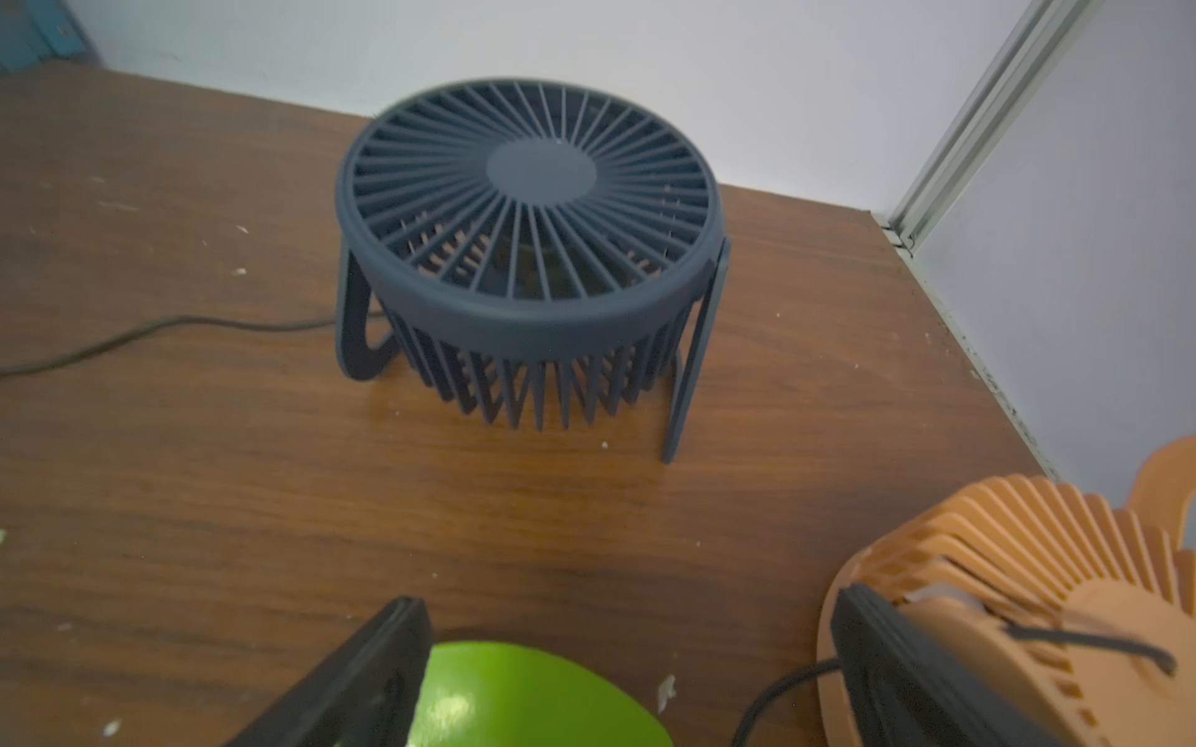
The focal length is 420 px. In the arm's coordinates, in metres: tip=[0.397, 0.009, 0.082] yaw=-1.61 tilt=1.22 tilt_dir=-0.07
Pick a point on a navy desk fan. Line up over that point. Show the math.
Navy desk fan: pixel (537, 244)
Going straight down, the gripper lands at: (596, 678)
Error right in the image ≈ -0.031 m
Error up in the image ≈ 0.095 m
Image right, in the arm's axes = (cos(yaw), sin(yaw)) = (cos(-1.61), sin(-1.61)) = (-0.039, -0.999)
Image up, in the arm's axes = (-sin(yaw), cos(yaw)) = (0.999, -0.039)
Move = error right × image right + error up × image up = -0.031 × (-0.039, -0.999) + 0.095 × (0.999, -0.039) = (0.096, 0.027) m
New position = tip + move = (0.397, 0.009) + (0.096, 0.027) = (0.493, 0.036) m
Length of the move = √(0.096² + 0.027²) = 0.100 m
Lined up before the move (within 0.02 m)? 0.100 ≥ 0.02, so no
